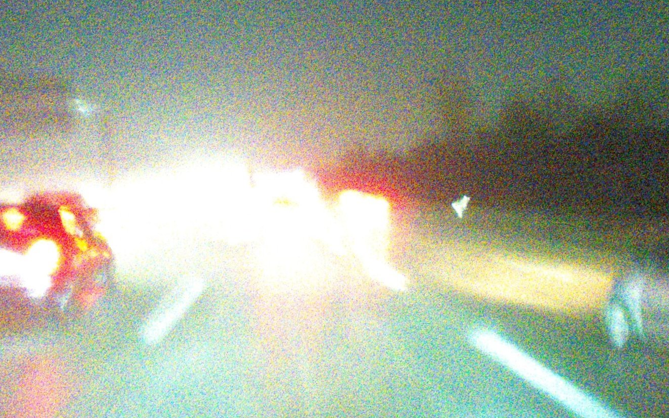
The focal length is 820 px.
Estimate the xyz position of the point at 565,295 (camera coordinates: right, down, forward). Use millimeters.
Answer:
(3870, 1384, 13887)

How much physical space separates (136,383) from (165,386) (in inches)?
11.7

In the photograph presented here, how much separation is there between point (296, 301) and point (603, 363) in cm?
521

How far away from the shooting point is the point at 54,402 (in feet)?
20.2

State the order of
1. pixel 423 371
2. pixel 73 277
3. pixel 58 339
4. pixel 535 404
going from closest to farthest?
pixel 535 404 < pixel 423 371 < pixel 73 277 < pixel 58 339

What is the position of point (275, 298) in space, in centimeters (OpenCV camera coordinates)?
(-92, 133, 1284)

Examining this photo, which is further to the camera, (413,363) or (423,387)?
(413,363)

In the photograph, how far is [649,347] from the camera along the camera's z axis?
840cm

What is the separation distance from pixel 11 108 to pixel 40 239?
167ft

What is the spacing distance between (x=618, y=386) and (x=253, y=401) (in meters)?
3.08

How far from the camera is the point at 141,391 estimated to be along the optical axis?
6550 mm

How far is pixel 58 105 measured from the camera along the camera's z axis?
5502 cm

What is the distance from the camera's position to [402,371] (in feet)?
24.4

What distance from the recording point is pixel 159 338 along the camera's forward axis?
30.0ft

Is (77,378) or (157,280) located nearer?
(77,378)

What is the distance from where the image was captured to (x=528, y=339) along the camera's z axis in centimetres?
914

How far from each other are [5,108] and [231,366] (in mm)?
52565

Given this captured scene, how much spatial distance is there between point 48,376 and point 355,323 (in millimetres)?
4411

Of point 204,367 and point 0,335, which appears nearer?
point 204,367

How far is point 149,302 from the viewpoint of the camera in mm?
12073

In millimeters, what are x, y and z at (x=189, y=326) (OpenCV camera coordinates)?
(-1752, 1359, 9888)

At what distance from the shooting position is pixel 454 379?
7.14 meters

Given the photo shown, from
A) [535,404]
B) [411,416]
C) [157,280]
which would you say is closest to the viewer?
[411,416]
